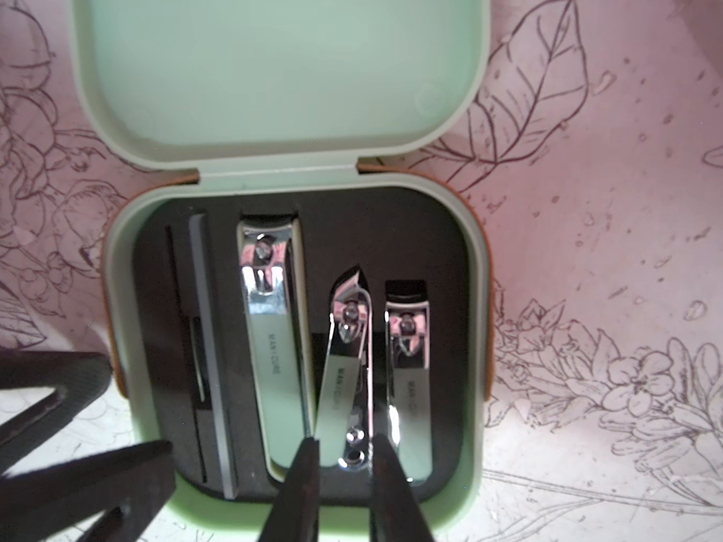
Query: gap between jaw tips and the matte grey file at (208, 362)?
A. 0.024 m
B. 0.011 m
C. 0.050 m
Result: C. 0.050 m
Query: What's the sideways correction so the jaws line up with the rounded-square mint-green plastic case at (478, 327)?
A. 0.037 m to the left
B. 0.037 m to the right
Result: B. 0.037 m to the right
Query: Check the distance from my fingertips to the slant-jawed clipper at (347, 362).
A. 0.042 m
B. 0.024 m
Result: B. 0.024 m
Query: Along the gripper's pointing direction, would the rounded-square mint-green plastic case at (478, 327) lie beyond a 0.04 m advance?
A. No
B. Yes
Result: A. No
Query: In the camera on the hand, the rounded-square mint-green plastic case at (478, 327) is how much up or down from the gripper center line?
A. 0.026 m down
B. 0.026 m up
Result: B. 0.026 m up
